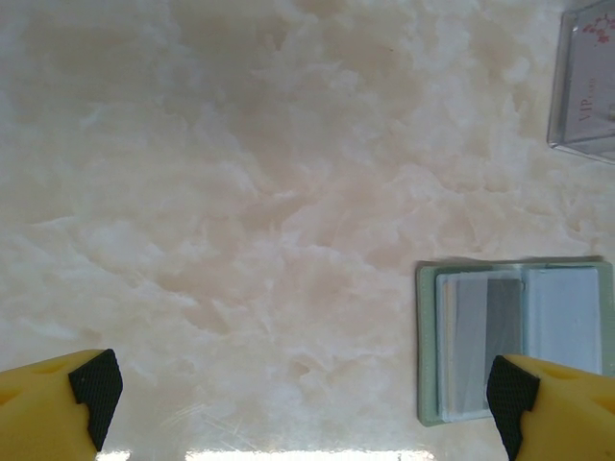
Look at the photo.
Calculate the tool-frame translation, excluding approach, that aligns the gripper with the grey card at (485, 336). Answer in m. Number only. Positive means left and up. [-0.122, -0.101]
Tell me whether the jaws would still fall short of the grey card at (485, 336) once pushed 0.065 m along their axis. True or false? true
